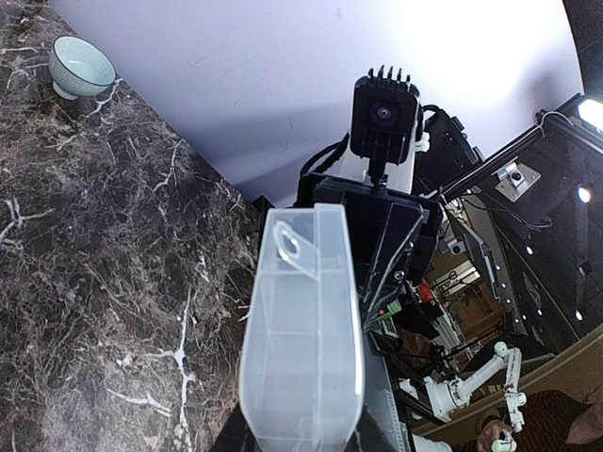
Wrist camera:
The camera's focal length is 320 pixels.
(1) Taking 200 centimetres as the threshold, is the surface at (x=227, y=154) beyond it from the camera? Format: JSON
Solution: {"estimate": false}
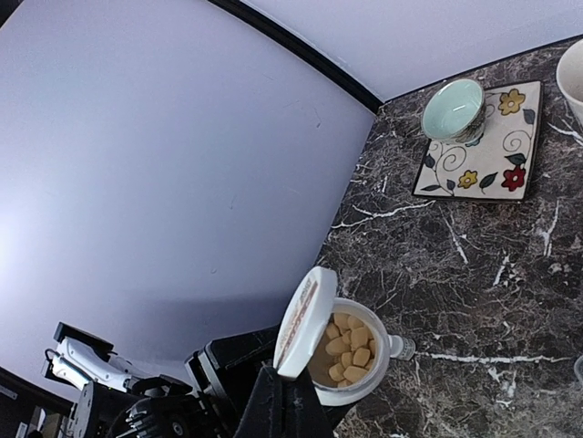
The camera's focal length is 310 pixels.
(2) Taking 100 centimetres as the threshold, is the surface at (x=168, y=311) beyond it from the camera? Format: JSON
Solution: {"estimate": false}
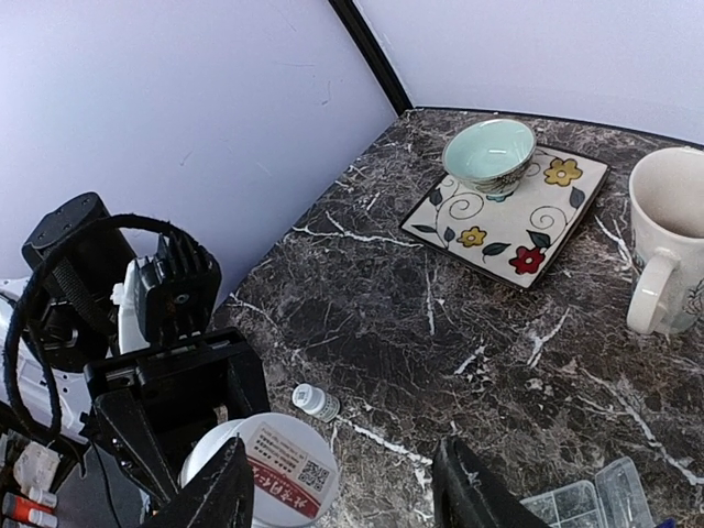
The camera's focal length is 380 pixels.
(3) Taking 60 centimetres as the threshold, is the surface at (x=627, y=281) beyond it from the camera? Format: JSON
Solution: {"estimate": false}
